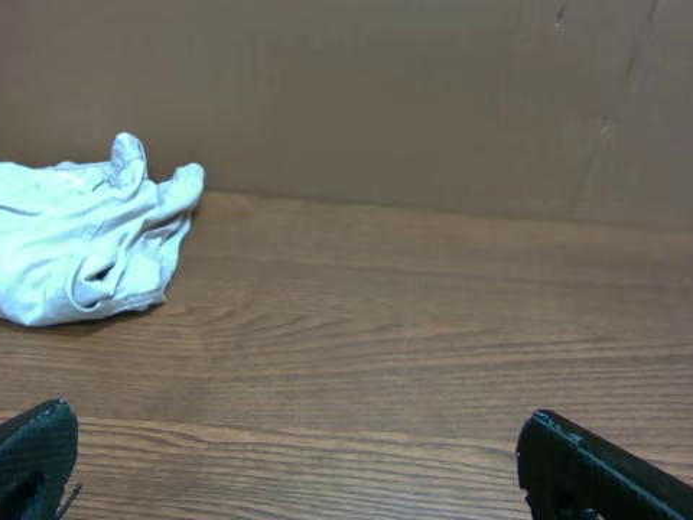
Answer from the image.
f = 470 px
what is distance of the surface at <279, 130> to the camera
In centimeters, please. I'd say 57 cm.
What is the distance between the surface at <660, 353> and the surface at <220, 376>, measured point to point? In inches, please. Estimated: 15 in.
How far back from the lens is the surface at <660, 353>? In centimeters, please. The camera is 43 cm from the surface at <660, 353>.
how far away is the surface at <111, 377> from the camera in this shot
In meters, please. 0.31 m from the camera.
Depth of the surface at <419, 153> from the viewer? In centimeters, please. I'd say 60 cm.
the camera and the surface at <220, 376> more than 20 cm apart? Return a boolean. true
